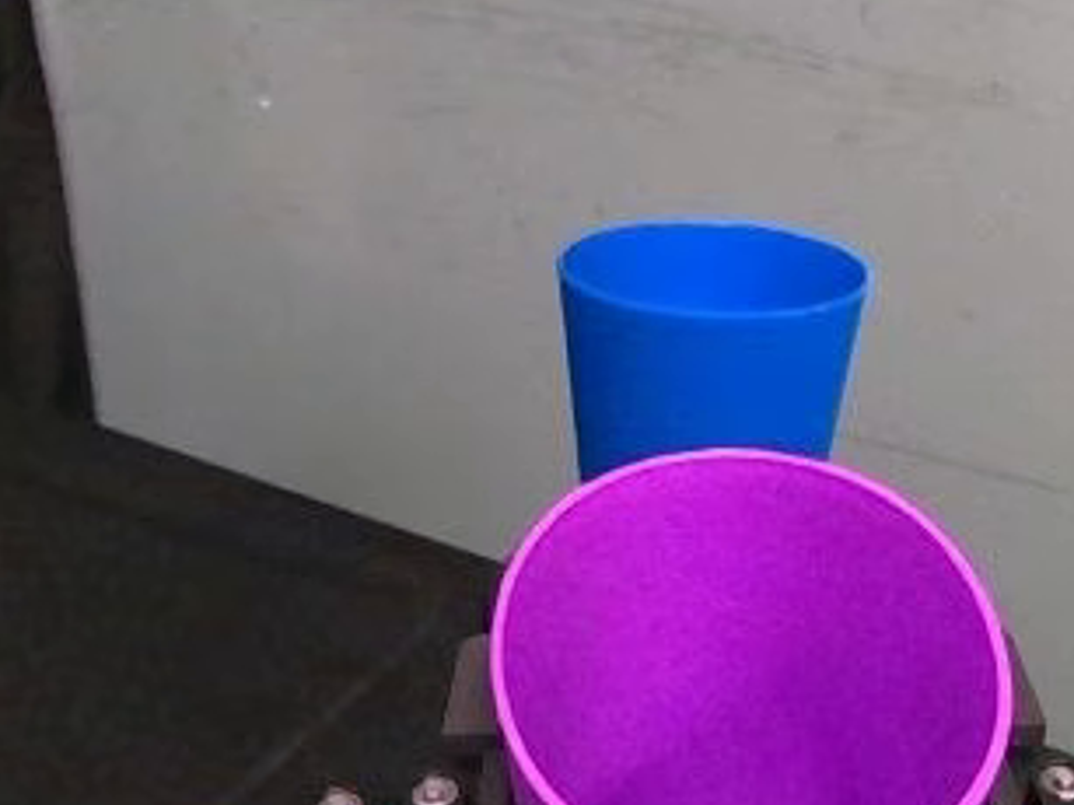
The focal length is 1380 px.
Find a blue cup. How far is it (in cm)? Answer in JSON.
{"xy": [708, 351], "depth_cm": 25.8}
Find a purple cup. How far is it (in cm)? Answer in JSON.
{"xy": [746, 726], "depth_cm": 17.3}
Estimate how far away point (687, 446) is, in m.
0.267
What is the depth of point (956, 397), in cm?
69.7
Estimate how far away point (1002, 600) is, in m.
0.717
